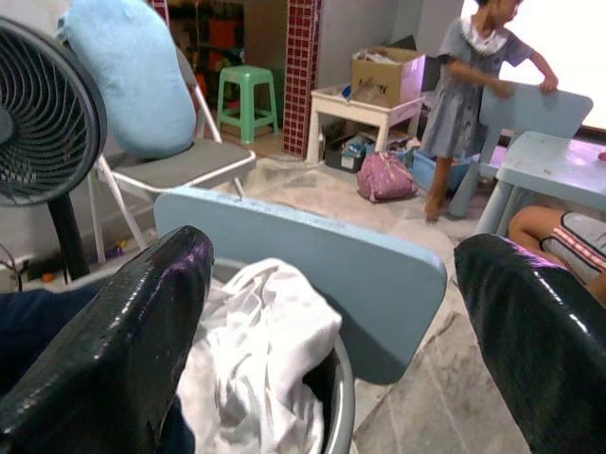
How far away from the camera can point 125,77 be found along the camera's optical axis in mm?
1020

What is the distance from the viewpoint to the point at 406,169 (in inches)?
68.87

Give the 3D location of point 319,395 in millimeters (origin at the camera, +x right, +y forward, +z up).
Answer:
(13, 324, -147)

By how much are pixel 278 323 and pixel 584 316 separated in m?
0.310

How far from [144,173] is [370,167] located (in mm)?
1010

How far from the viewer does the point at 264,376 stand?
0.293 meters

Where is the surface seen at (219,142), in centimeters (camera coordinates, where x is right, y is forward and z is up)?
(-27.9, 123.4, 26.8)

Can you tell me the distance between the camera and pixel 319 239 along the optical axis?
1.404 feet

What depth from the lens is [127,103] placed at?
103.1 centimetres

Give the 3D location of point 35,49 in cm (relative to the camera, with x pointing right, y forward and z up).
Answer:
(-36.6, 51.0, 23.8)

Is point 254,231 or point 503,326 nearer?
point 503,326

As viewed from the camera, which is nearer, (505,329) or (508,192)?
(505,329)

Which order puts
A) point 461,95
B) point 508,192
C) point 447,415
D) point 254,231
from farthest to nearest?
1. point 461,95
2. point 508,192
3. point 447,415
4. point 254,231

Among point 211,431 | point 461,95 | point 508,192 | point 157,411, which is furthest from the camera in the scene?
point 461,95

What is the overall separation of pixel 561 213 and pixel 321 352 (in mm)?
984

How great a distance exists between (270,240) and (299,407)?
206 millimetres

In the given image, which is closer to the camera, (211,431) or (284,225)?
(211,431)

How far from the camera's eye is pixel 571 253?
0.929 m

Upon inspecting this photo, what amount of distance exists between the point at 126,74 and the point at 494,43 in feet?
3.924

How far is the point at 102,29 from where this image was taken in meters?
0.988

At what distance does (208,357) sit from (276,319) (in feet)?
0.249

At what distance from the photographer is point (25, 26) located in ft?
1.675

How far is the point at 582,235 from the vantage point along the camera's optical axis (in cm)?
93.3
